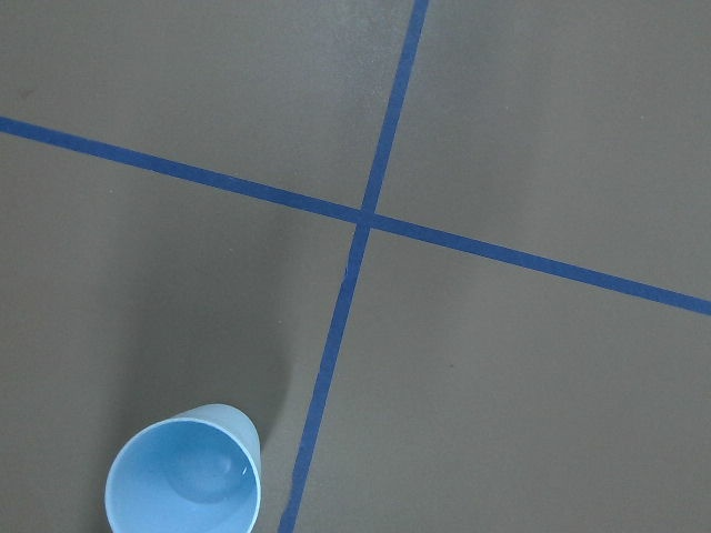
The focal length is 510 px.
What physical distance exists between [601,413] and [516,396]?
6.5 centimetres

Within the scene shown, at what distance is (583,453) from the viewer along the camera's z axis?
366mm

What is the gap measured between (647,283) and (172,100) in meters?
0.365

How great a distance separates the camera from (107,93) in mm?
349

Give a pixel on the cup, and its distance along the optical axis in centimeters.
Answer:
(183, 482), 32.8 centimeters

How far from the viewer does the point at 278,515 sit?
1.134 feet

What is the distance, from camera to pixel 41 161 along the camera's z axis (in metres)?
0.343

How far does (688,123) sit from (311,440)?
0.364 meters

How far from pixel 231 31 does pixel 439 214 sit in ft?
0.639

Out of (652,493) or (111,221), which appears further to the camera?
(652,493)

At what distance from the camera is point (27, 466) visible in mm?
333

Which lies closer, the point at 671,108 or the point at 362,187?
the point at 362,187

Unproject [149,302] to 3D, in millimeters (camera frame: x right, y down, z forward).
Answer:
(-139, 26, 345)

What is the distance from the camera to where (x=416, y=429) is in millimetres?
357

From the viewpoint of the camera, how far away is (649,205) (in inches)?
14.97

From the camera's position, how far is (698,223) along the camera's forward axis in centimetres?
38.3

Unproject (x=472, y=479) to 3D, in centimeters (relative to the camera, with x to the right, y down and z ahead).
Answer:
(8.2, 15.0, 35.8)
